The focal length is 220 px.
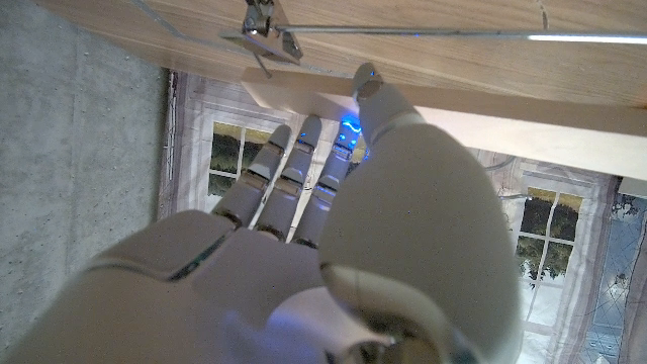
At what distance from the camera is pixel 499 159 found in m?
0.619

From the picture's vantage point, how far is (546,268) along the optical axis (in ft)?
2.128

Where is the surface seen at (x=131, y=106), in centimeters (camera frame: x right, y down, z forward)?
(-47.4, -18.7, 54.4)

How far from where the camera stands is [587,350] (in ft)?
2.200

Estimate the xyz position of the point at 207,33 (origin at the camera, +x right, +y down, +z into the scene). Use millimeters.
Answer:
(-163, -196, 305)

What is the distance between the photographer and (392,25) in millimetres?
197

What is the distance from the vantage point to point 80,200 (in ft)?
1.528

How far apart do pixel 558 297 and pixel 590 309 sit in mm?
103

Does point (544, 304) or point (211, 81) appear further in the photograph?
point (544, 304)

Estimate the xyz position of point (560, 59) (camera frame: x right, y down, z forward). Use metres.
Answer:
(0.199, -0.103, 0.191)

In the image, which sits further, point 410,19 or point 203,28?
point 203,28

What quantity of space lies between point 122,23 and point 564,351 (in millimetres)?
1268

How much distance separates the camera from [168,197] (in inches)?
24.96

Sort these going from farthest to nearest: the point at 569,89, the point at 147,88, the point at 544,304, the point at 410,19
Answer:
the point at 544,304
the point at 147,88
the point at 569,89
the point at 410,19

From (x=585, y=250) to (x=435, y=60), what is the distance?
80.7 centimetres

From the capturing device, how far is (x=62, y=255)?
0.451 metres

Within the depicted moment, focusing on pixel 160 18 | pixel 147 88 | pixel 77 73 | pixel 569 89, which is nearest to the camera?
pixel 569 89

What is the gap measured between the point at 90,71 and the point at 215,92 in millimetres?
227

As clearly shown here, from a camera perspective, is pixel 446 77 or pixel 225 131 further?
pixel 225 131

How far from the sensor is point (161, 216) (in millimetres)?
647

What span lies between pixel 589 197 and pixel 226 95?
1.044 m

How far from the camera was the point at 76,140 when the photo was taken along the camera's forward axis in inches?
17.21

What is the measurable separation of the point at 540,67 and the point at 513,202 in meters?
0.552
